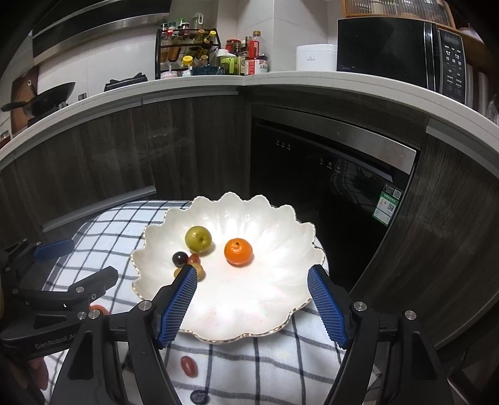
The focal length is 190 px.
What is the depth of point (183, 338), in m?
0.212
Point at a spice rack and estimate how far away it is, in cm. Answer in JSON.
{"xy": [160, 68], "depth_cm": 66.0}
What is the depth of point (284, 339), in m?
0.213
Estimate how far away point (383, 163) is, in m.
0.315
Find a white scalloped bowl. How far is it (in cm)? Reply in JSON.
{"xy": [253, 298], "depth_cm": 26.4}
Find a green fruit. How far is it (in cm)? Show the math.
Location: (198, 236)
Endpoints: (186, 233), (210, 245)
Size in pixels = √((210 - 186)² + (245 - 233)²) = 27 px
True size ≈ 4.7 cm
Depth = focal length × true size / size in pixels = 190 × 4.7 / 27 = 33.1 cm
